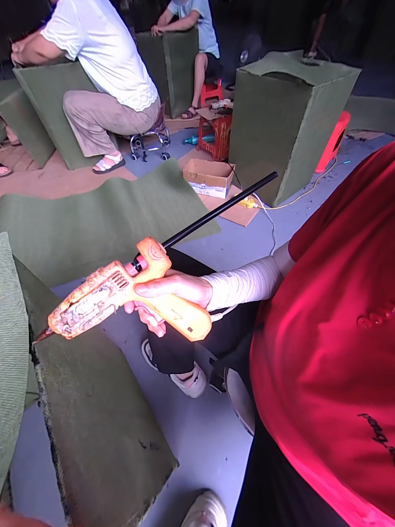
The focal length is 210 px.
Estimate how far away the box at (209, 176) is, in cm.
129.5
